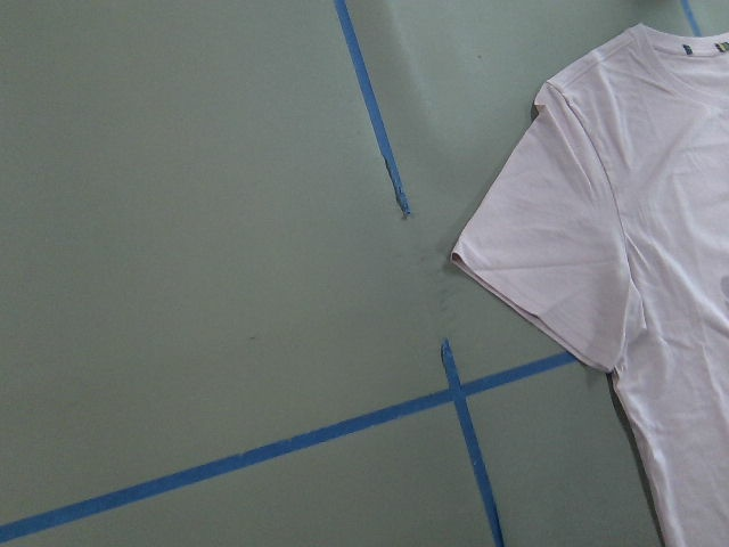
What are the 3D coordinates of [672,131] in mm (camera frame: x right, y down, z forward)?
(311, -146, 534)

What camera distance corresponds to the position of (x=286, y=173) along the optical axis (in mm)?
428

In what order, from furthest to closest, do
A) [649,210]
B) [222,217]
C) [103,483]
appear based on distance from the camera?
1. [649,210]
2. [222,217]
3. [103,483]

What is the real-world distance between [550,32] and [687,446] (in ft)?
1.337

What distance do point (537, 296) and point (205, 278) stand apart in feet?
0.891

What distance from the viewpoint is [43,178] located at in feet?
1.259

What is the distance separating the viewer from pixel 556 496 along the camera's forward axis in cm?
41.5

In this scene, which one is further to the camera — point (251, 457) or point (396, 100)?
point (396, 100)

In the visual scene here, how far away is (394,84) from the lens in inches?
18.59

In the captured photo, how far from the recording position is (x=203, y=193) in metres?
0.408

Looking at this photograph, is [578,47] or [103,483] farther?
[578,47]

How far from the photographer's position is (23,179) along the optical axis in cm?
38.0

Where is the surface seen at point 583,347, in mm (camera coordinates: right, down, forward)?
(186, 60, 450)

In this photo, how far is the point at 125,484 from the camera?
1.146ft

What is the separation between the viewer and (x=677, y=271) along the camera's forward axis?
49.2 centimetres

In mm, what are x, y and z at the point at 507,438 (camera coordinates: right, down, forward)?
(112, 127, 417)

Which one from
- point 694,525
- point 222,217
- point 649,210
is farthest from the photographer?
point 649,210

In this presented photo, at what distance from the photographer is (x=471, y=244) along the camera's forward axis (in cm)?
44.4

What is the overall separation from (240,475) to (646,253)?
0.399 metres

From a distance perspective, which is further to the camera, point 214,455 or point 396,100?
point 396,100

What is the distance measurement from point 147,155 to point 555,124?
1.194 feet

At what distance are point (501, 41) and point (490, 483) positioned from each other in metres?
0.402

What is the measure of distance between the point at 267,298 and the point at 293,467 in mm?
124
